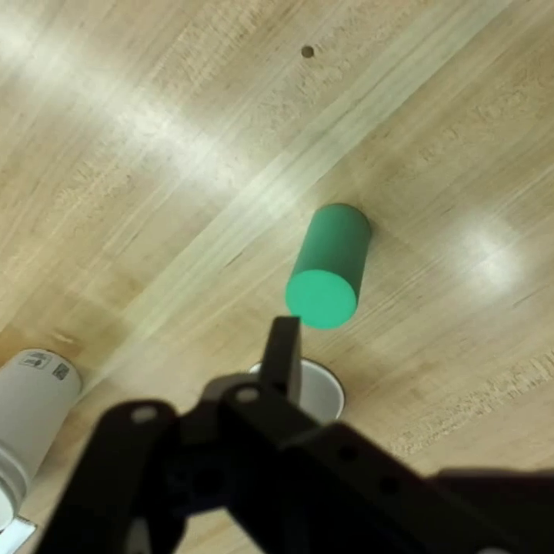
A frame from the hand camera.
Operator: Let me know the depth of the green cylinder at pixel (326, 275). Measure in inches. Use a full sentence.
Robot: The distance from the camera to the green cylinder at pixel (326, 275) is 10.8 in.
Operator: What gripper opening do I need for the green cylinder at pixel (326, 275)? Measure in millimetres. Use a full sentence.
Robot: For the green cylinder at pixel (326, 275), the width is 35 mm.
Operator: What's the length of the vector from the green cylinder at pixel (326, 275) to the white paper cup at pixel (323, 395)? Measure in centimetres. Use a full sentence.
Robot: Between the green cylinder at pixel (326, 275) and the white paper cup at pixel (323, 395), the distance is 15.6 cm.
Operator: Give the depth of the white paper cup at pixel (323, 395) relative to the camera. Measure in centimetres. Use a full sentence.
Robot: Relative to the camera, the white paper cup at pixel (323, 395) sits at a depth of 40.4 cm.
